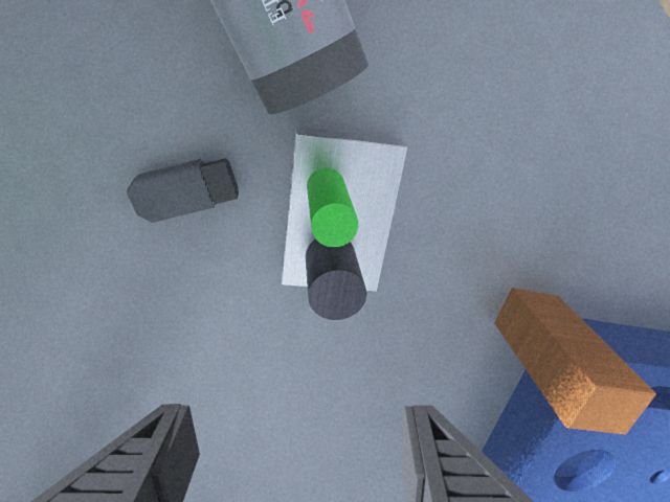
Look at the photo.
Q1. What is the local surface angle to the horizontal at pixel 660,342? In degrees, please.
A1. 90

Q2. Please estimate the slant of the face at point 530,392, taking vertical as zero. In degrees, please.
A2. 0

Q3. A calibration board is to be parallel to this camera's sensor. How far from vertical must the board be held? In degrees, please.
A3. 62

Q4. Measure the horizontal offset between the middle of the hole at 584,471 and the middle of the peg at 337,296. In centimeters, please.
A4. 24

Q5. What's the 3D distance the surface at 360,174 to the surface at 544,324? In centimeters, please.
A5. 13

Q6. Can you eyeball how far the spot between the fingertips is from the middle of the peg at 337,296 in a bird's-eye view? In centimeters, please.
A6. 4

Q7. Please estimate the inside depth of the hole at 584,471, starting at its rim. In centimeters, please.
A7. 1

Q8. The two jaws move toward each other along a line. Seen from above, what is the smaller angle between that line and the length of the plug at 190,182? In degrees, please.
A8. 12

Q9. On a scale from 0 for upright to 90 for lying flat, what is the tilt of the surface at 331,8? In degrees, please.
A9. 46

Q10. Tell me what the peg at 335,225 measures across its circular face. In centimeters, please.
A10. 2

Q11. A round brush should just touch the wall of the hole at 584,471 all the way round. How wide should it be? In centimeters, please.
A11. 4

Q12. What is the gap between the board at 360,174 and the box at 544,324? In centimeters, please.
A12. 9

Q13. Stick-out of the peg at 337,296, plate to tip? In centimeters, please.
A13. 4

